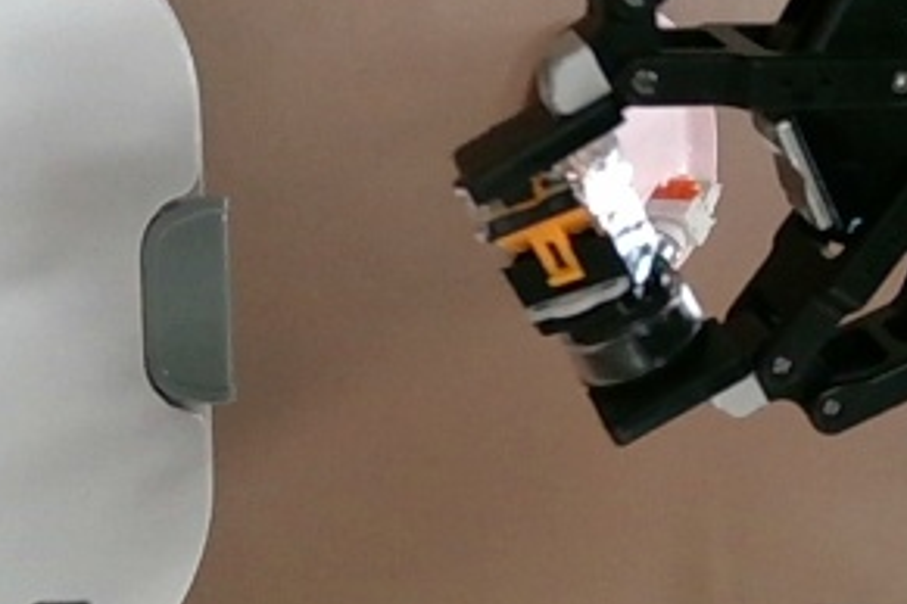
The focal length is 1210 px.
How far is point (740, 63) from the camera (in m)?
0.249
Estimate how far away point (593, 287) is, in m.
0.263
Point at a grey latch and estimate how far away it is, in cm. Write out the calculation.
Pixel: (188, 284)
Edge pixels: (183, 200), (189, 403)
Size in the image = √((189 - 183)² + (403 - 200)²) = 203 px
Real size ≈ 6.1 cm
Depth = focal length × real size / size in the image = 1210 × 6.1 / 203 = 36.4 cm
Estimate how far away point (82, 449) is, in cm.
34.3
